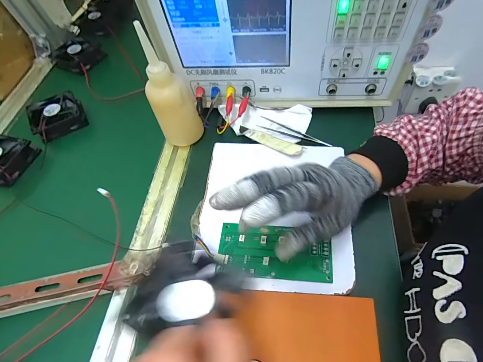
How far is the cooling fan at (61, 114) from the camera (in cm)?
44.4
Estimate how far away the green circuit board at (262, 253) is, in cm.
30.0
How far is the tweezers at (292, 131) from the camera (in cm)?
39.7
